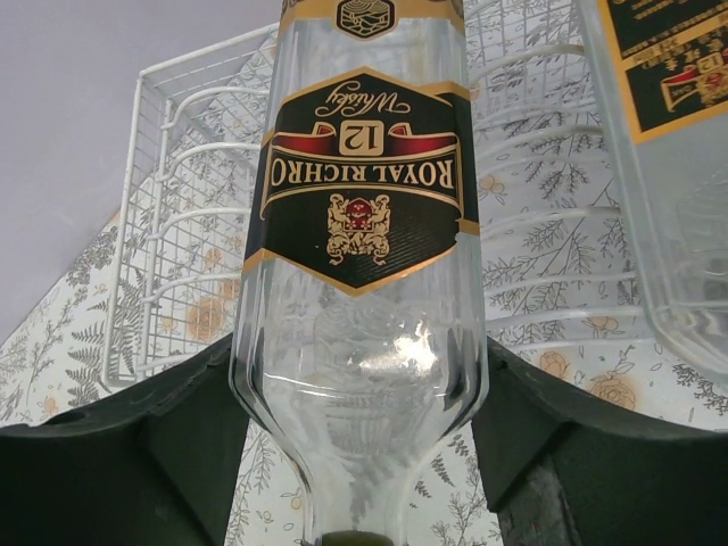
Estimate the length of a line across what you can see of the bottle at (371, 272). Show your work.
Physical size: about 6.2 cm
Opposite edges: (243, 272), (480, 272)
Size in pixels = 480 - 243 = 237 px
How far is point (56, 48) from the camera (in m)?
0.352
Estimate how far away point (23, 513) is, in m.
0.048
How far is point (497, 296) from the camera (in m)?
0.322
